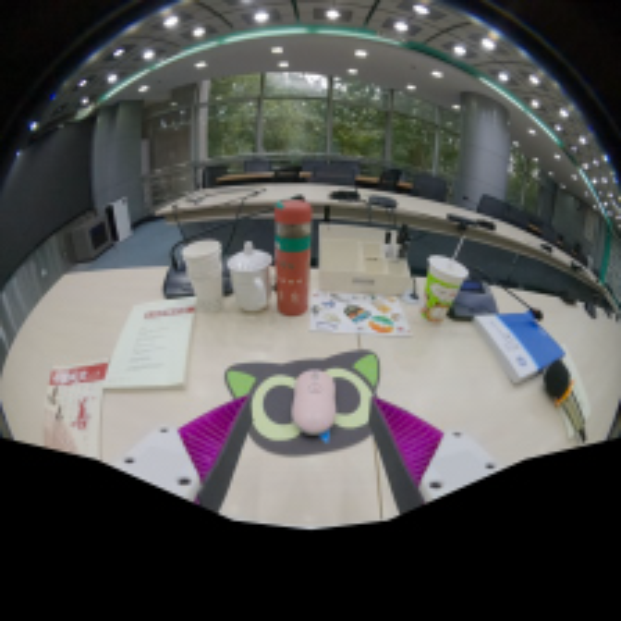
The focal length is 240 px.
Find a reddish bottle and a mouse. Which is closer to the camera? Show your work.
Reddish bottle: pixel (295, 217), depth ~ 38.2 cm
Mouse: pixel (314, 411), depth ~ 28.3 cm
Depths: 28.3 < 38.2
Answer: mouse
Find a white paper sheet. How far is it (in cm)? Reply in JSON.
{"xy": [151, 347], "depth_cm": 38.1}
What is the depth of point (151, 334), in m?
0.410
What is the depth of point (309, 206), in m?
0.392
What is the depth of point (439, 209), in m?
1.718
